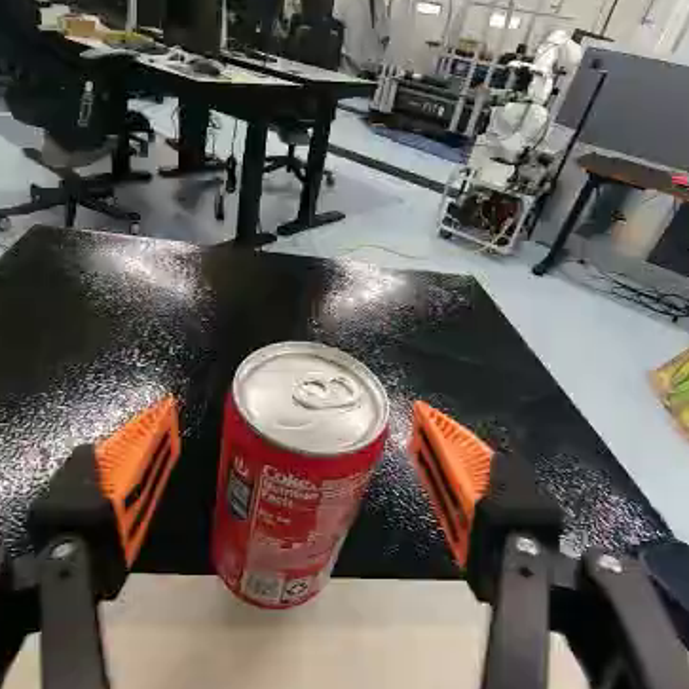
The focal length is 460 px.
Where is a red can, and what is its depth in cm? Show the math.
Location: (297, 517)
Endpoints: (219, 467), (366, 484)
Size in pixels = √((366 - 219)² + (484 - 467)²) = 148 px
Actual size ≈ 5.1 cm
Distance = focal length × actual size / size in pixels = 460 × 5.1 / 148 = 15.9 cm
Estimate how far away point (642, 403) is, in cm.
182.8
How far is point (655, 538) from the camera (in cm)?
25.6
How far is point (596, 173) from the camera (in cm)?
244.4
